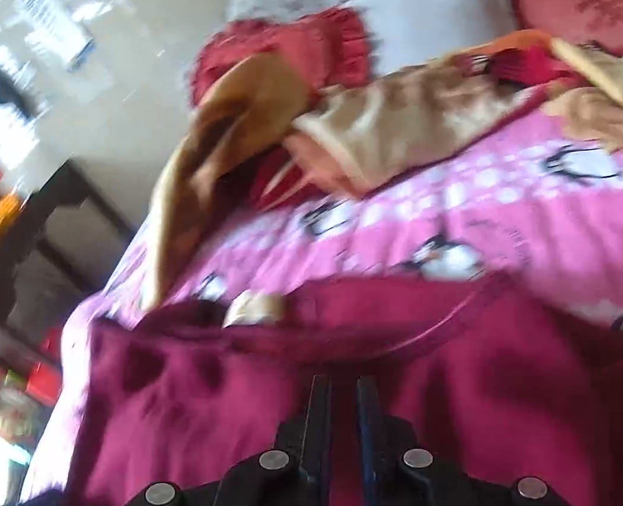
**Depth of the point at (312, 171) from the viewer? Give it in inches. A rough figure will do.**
11 inches.

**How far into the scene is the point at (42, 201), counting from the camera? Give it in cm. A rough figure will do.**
134 centimeters.

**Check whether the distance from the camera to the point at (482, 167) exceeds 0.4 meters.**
No.

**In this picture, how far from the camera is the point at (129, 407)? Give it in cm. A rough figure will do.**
24 centimeters.

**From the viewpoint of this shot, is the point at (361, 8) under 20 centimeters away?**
No.

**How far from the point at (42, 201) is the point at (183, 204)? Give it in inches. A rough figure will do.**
60 inches.

